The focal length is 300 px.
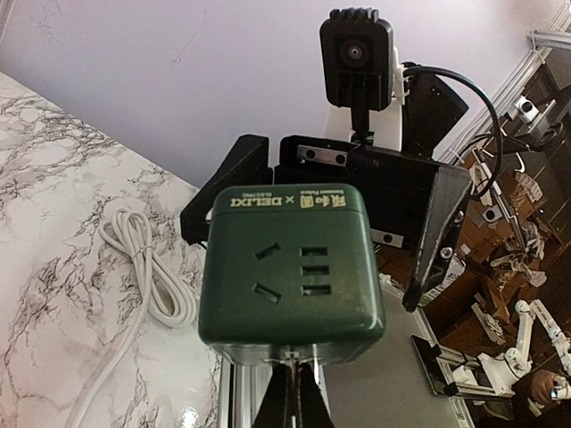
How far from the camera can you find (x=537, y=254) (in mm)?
2451

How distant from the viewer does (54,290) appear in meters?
0.23

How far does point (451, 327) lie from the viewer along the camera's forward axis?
2542mm

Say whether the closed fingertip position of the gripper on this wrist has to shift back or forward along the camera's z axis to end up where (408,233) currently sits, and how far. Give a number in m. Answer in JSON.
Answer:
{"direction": "forward", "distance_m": 0.085}

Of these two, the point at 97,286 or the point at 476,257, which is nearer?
the point at 97,286

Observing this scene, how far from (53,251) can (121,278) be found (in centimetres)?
8.6

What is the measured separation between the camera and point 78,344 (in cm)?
21.3

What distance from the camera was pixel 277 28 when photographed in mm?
454

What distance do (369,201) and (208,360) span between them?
24.4cm

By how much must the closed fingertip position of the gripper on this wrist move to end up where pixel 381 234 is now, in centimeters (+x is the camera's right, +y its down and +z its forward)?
(5.6, -4.4, 9.3)

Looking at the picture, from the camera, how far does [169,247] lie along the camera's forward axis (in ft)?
1.28

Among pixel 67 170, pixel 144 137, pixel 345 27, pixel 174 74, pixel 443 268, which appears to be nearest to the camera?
pixel 345 27

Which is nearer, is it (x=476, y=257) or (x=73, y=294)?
(x=73, y=294)

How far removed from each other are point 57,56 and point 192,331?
58.3 centimetres

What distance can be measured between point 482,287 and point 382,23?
3.15 m

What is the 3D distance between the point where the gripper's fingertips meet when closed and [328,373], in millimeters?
344

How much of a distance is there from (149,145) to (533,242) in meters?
3.40

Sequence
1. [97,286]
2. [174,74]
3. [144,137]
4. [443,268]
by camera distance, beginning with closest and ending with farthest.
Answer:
1. [443,268]
2. [97,286]
3. [174,74]
4. [144,137]

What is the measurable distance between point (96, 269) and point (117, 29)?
43.7 centimetres

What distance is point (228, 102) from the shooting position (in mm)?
515

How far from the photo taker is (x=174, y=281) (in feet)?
0.99

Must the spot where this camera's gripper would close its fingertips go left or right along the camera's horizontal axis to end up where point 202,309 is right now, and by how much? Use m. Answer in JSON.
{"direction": "left", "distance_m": 0.026}

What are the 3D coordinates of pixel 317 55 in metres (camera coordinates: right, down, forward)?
(0.047, -0.294, 0.484)

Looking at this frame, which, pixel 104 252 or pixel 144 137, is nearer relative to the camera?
pixel 104 252

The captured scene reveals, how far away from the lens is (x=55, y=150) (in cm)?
36.0

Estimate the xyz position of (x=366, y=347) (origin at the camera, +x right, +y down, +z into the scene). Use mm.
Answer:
(22, 37, 80)

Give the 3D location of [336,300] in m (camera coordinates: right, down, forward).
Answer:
(0.012, 0.022, 0.078)
